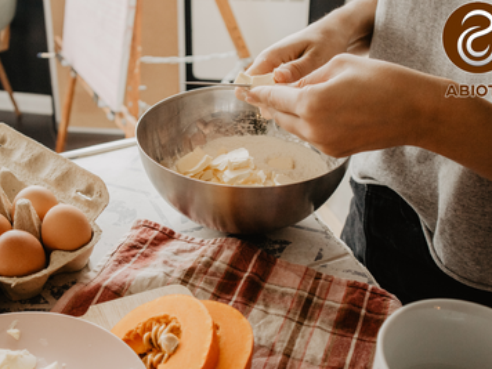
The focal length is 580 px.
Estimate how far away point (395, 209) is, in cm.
67.5
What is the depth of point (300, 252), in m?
0.644
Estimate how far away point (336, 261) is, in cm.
63.2
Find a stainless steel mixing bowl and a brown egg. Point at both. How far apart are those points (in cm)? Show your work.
Stainless steel mixing bowl: pixel (210, 198), depth ≈ 58.2 cm
Brown egg: pixel (17, 254), depth ≈ 54.0 cm
Gap across the image ≈ 18.9 cm
Depth gap = 58.2 - 54.0 = 4.2 cm
Total distance = sqrt(gap across the image^2 + depth gap^2) = sqrt(18.9^2 + 4.2^2) = 19.4 cm
